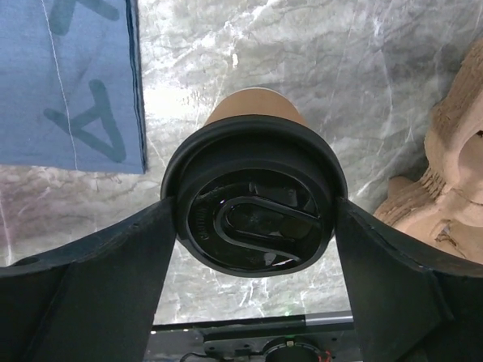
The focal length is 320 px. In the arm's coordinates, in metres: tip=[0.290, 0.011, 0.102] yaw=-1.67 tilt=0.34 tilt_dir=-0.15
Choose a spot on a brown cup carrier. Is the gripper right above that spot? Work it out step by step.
Brown cup carrier: at (459, 208)
Spot straight below the gripper: (253, 205)
Error right in the picture ≈ 0.127 m
Error up in the picture ≈ -0.032 m
Picture right, in the arm's axes = (cos(yaw), sin(yaw)) = (cos(-1.67), sin(-1.67)) = (-0.099, -0.995)
Picture up, in the arm's axes = (-sin(yaw), cos(yaw)) = (0.995, -0.099)
Move = error right × picture right + error up × picture up = 0.127 × (-0.099, -0.995) + (-0.032) × (0.995, -0.099) = (-0.044, -0.123) m
Goal = tip + move = (0.290, 0.011) + (-0.044, -0.123) = (0.246, -0.112) m
Length of the move = √((-0.044)² + (-0.123)²) = 0.131 m
Lined up (within 0.02 m)? 0.131 ≥ 0.02, so no
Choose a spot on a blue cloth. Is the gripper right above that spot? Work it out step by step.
Blue cloth: at (70, 100)
Spot straight below the gripper: (253, 205)
Error right in the picture ≈ -0.126 m
Error up in the picture ≈ 0.022 m
Picture right, in the arm's axes = (cos(yaw), sin(yaw)) = (cos(-1.67), sin(-1.67)) = (-0.099, -0.995)
Picture up, in the arm's axes = (-sin(yaw), cos(yaw)) = (0.995, -0.099)
Move = error right × picture right + error up × picture up = -0.126 × (-0.099, -0.995) + 0.022 × (0.995, -0.099) = (0.034, 0.123) m
Goal = tip + move = (0.290, 0.011) + (0.034, 0.123) = (0.324, 0.134) m
Length of the move = √(0.034² + 0.123²) = 0.128 m
Lined up (within 0.02 m)? 0.128 ≥ 0.02, so no
